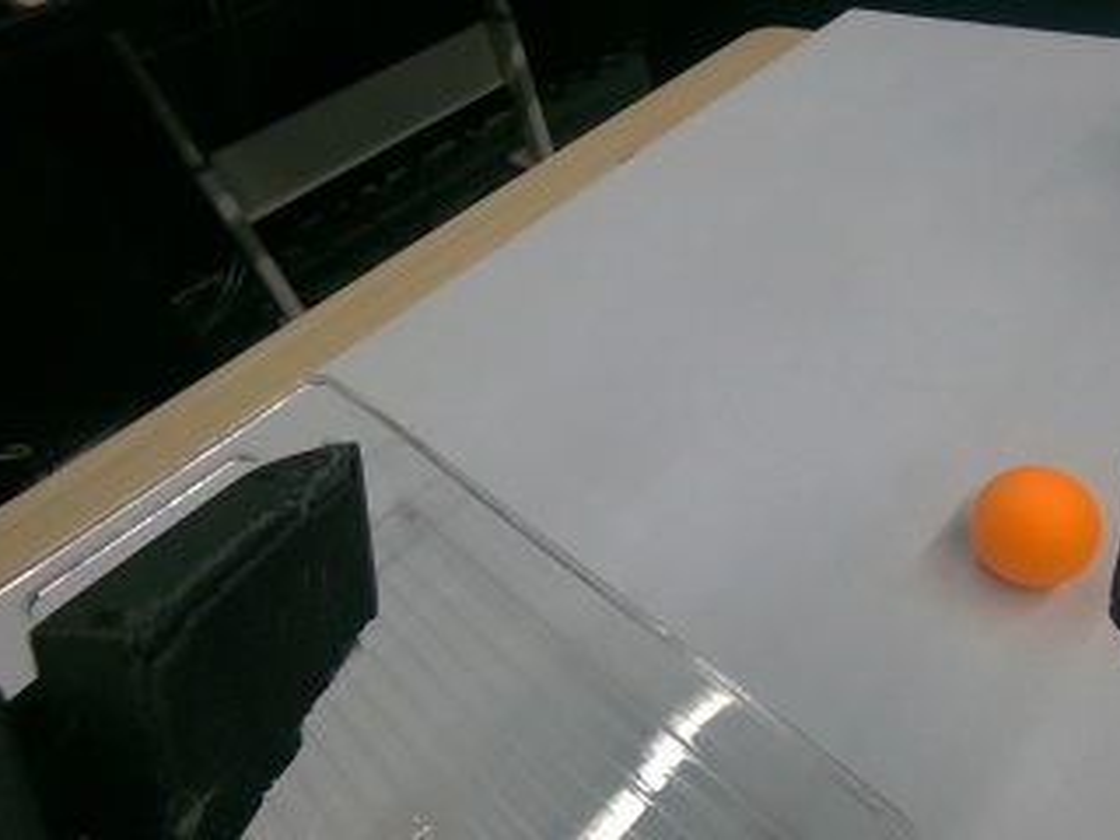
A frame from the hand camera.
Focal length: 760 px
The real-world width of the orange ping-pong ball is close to 4cm.
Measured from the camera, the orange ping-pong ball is 24cm away.
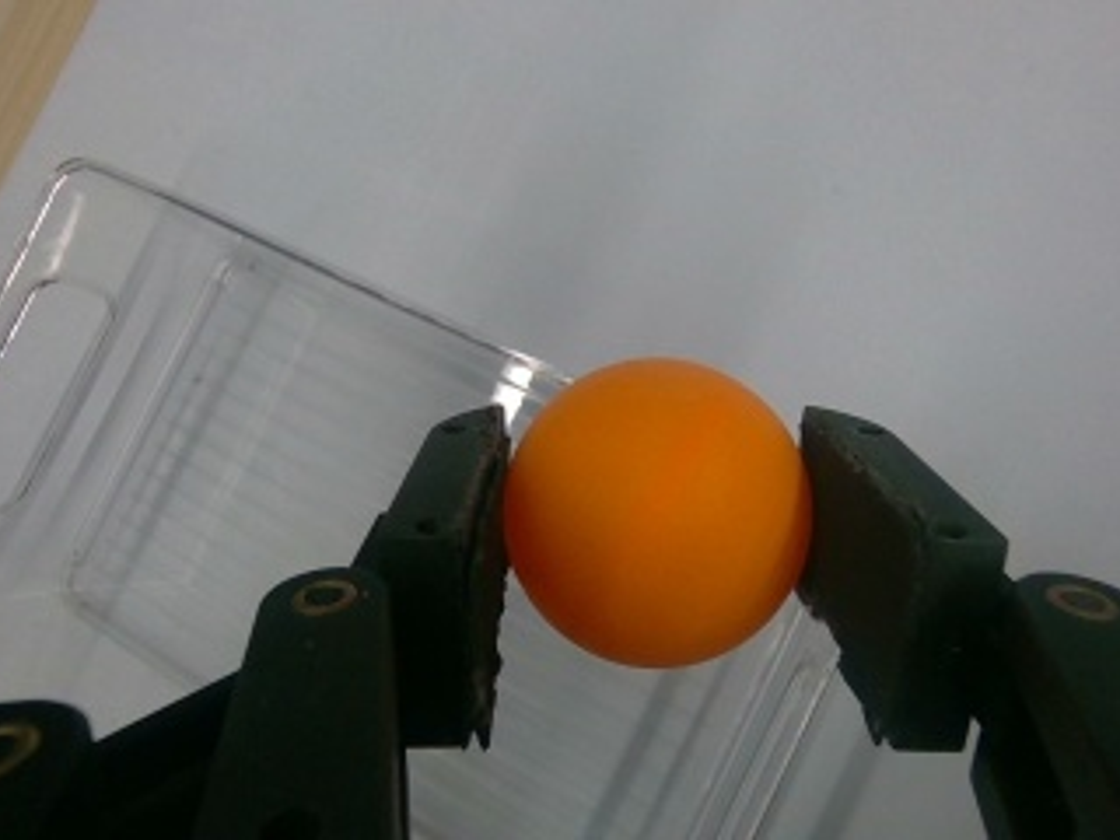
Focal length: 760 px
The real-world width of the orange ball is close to 3cm.
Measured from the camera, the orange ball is 8cm away.
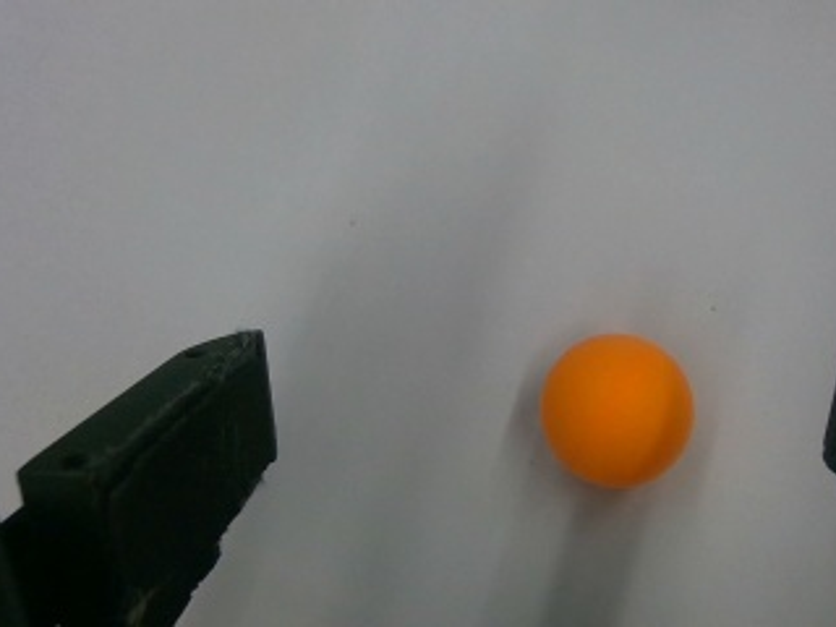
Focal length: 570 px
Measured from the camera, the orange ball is 14cm away.
